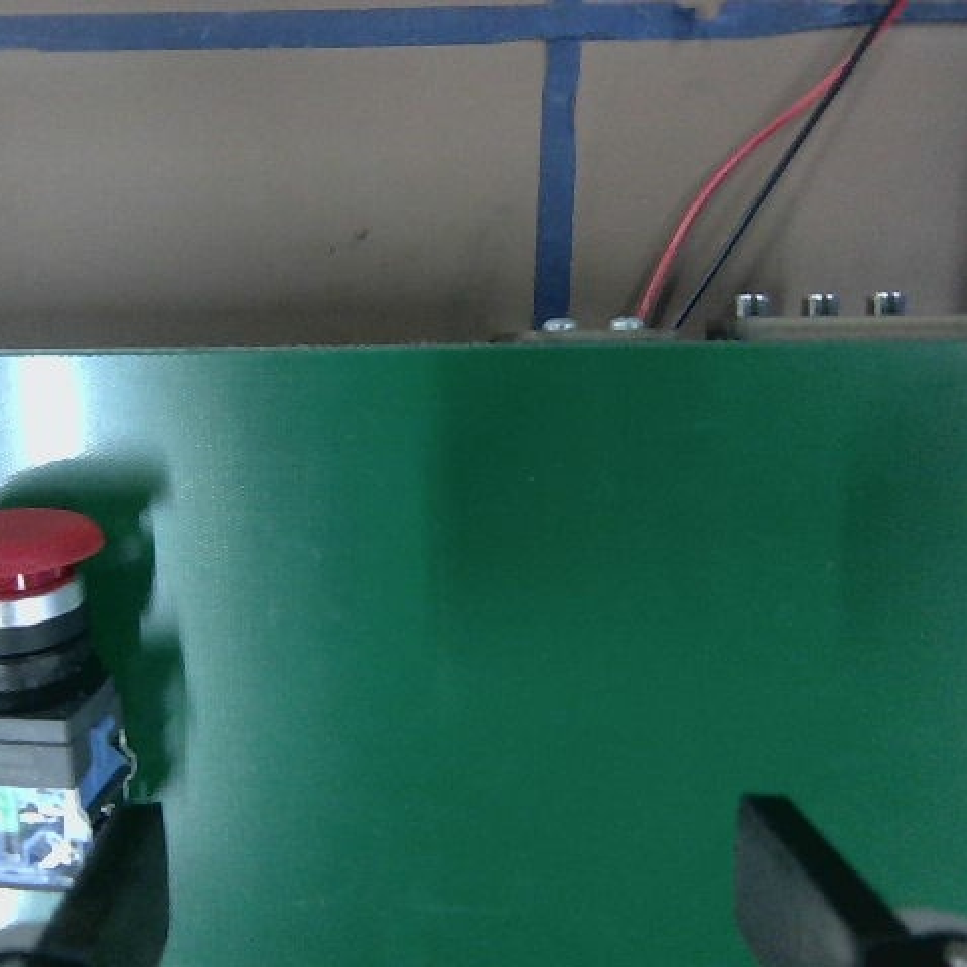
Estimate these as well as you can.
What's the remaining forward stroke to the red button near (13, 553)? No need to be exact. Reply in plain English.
In the gripper's forward direction, the gap from the tips to the red button near (13, 553) measures 0.04 metres.

